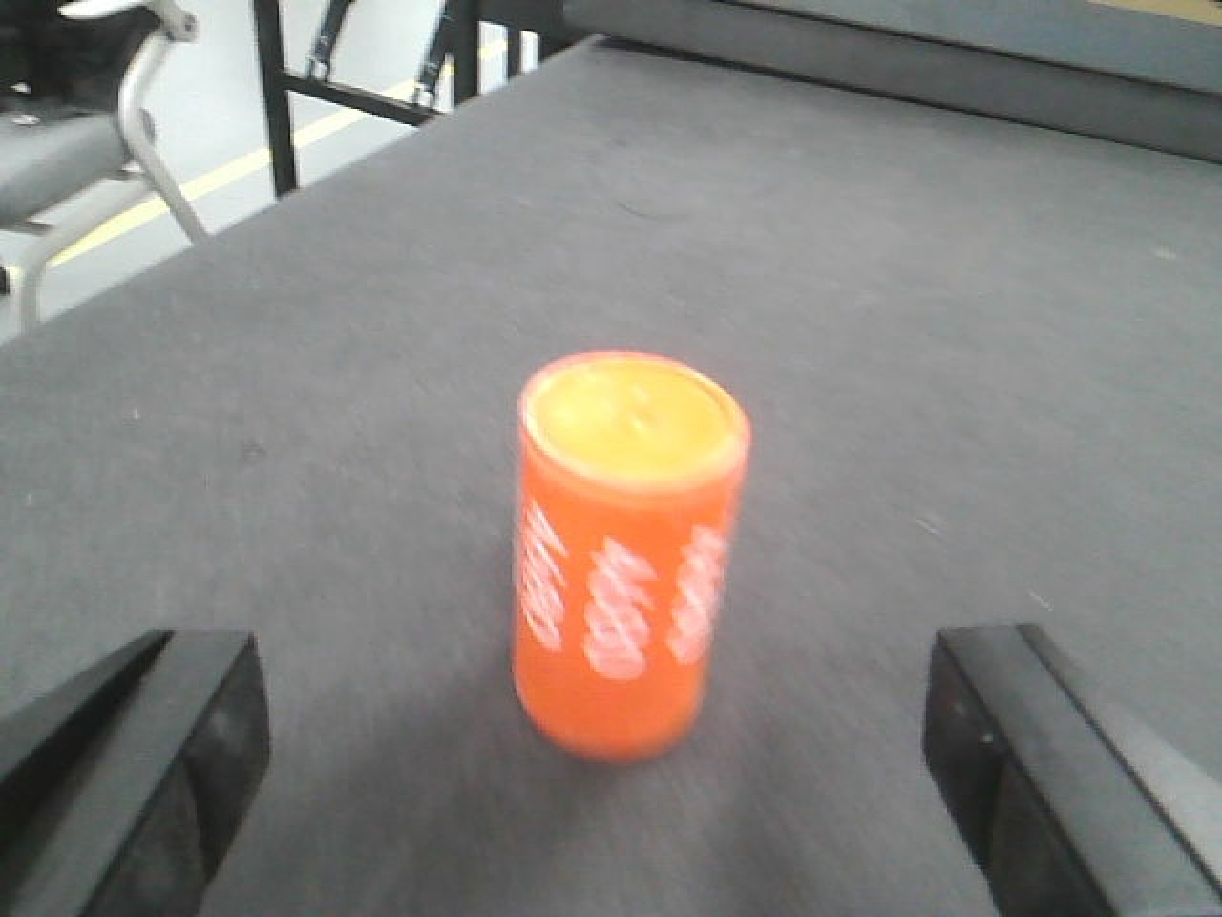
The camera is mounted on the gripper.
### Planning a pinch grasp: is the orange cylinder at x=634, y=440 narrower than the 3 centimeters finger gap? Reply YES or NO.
NO

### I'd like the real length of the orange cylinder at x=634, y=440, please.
8.9 centimeters

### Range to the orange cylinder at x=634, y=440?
17.5 centimeters

